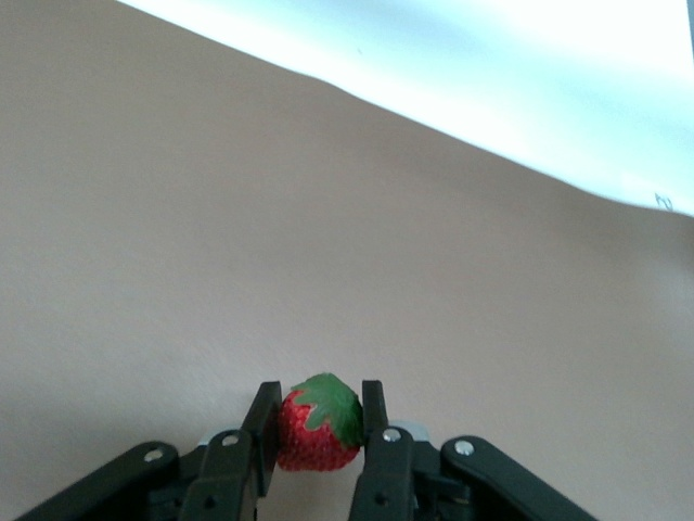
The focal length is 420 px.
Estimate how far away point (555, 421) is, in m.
0.23
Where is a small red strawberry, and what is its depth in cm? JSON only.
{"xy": [308, 442], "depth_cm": 13.3}
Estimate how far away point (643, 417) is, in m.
0.25
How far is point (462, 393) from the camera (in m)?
0.23
